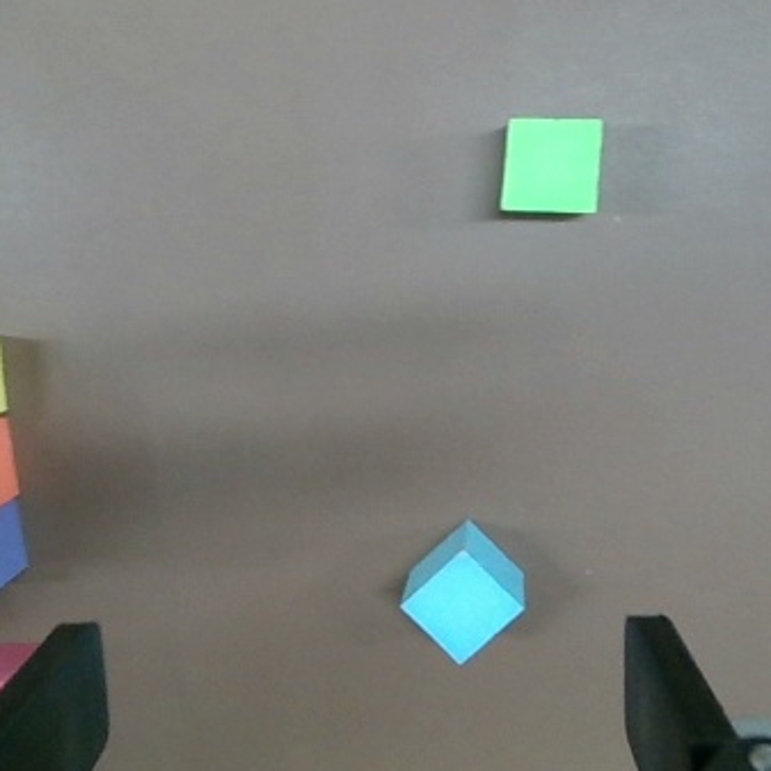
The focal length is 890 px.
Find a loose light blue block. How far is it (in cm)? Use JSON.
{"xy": [465, 591], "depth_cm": 59.8}
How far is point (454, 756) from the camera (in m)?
0.673
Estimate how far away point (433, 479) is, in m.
0.649
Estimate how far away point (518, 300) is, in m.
0.628
